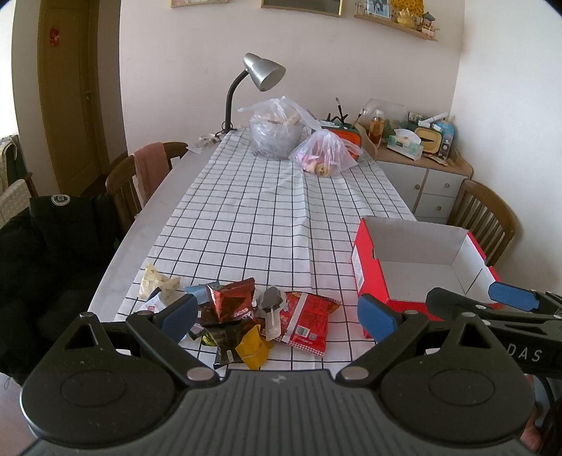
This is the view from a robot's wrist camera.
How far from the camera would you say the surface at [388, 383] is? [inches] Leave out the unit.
2.1
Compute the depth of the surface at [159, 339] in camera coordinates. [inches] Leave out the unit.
2.9
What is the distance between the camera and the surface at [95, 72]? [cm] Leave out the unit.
171.2
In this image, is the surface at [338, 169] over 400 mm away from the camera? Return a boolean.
True
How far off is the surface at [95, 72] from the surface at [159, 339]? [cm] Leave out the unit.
288.2
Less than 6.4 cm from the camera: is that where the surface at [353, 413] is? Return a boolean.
True
